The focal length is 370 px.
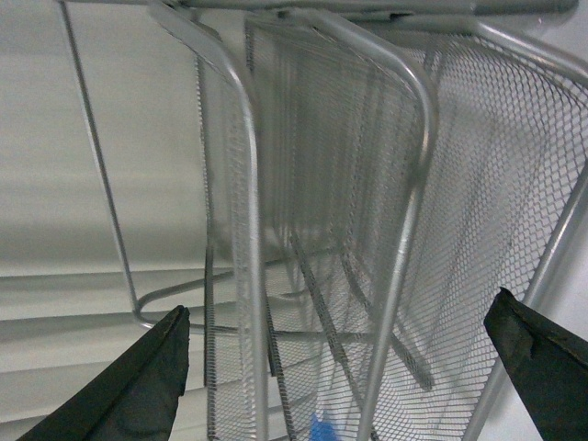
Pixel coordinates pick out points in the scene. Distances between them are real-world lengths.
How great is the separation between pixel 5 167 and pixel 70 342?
244 mm

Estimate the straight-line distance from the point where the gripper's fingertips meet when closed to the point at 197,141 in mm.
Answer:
401

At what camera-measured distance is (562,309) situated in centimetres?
17.5

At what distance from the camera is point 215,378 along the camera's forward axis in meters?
0.299

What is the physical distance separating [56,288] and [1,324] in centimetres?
9.5

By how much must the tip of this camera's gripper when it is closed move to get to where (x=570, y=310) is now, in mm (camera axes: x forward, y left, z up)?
(72, -123, -18)

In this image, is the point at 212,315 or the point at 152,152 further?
the point at 152,152

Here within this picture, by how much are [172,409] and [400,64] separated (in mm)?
110

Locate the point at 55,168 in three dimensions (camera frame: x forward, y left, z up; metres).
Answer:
(0.423, 0.279, 0.066)

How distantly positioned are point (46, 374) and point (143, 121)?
40.4 centimetres

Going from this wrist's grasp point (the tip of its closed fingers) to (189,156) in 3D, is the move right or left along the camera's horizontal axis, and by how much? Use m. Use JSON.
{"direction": "left", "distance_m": 0.141}

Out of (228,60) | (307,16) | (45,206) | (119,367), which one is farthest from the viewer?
(45,206)

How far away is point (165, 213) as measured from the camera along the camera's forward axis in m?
0.488

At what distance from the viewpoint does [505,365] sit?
93 millimetres

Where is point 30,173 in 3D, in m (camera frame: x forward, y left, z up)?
(0.417, 0.304, 0.060)

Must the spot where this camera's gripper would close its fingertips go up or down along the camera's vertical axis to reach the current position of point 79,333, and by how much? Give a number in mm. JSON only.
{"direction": "down", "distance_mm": 127}

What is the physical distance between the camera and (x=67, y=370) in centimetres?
53.9

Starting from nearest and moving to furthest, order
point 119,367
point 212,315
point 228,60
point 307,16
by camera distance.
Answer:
point 119,367 < point 228,60 < point 307,16 < point 212,315

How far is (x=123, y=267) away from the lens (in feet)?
1.146

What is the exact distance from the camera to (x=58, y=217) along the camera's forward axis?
1.470ft

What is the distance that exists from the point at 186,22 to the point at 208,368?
0.266 metres

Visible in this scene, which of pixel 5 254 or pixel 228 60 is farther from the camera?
pixel 5 254

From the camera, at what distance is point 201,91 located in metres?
0.428

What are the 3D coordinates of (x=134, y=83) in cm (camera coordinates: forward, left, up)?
(40.5, 17.8, 15.8)

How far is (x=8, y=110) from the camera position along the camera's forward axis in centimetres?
38.1

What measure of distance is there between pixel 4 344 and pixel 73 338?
8.1 centimetres

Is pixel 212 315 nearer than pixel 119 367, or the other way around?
pixel 119 367
